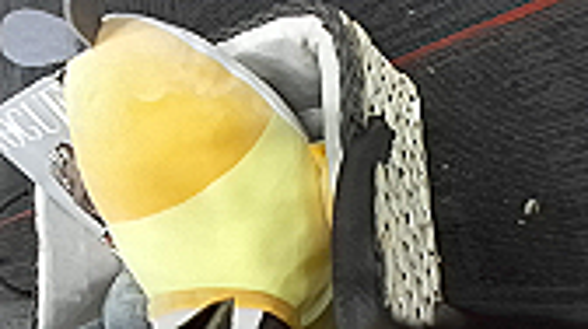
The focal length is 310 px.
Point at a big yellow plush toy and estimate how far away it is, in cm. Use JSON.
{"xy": [201, 166], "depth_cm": 16.3}
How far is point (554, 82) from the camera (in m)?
0.243
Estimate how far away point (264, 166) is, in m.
0.176
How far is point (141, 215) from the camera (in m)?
0.169
